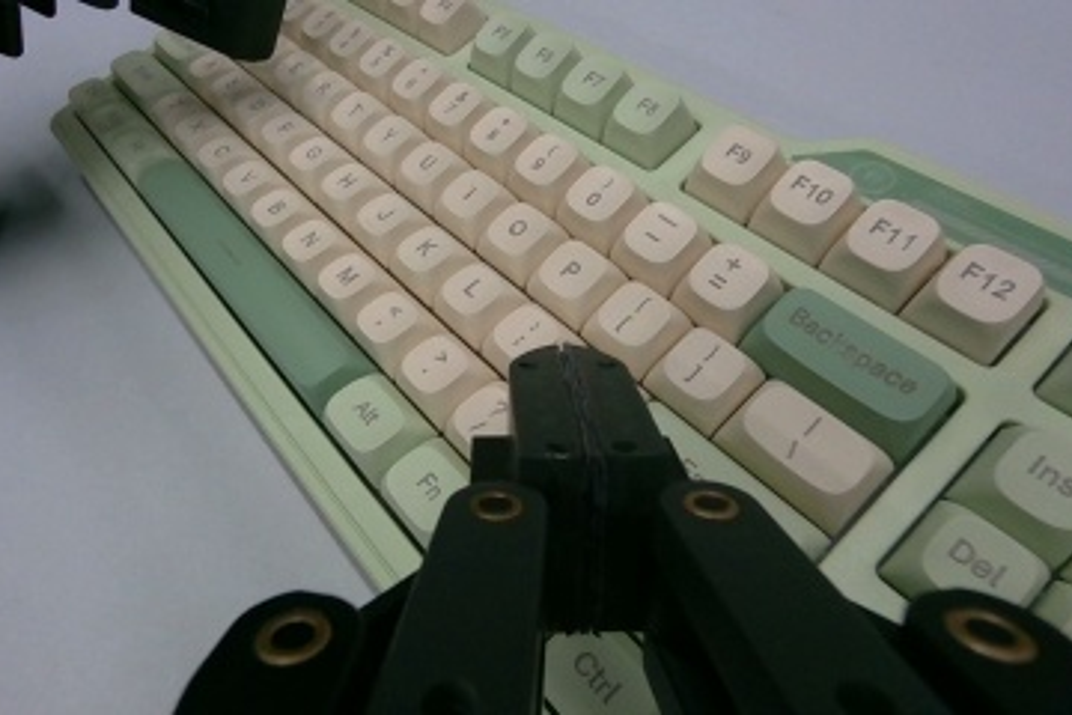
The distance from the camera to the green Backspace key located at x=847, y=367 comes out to 12 centimeters.
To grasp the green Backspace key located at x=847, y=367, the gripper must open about 2 centimeters.
